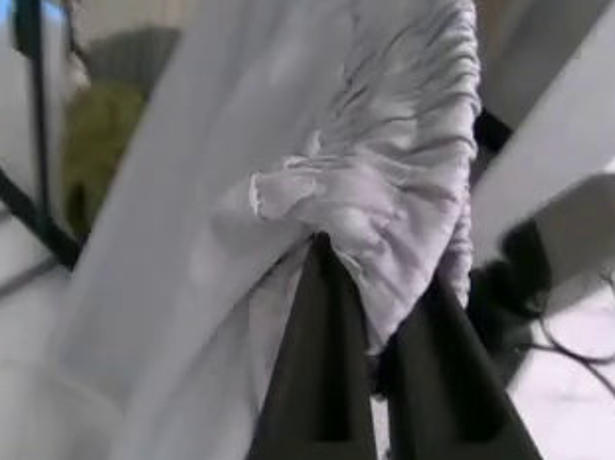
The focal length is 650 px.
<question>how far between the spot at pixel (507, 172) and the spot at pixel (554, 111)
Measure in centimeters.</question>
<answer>That's roughly 12.2 centimetres.</answer>
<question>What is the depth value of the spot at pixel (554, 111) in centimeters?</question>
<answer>Roughly 89.6 centimetres.</answer>
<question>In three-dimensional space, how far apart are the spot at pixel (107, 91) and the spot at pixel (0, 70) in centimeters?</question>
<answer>Roughly 75.7 centimetres in a straight line.</answer>
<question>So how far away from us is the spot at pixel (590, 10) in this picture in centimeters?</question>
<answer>Roughly 149.2 centimetres.</answer>
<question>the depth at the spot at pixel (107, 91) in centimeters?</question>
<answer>Looks like 86.4 centimetres.</answer>
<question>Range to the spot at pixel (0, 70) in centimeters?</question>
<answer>Looks like 146.3 centimetres.</answer>
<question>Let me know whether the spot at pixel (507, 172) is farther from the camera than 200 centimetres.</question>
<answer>nope</answer>
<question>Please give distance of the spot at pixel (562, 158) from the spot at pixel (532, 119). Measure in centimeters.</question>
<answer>roughly 7.2 centimetres</answer>
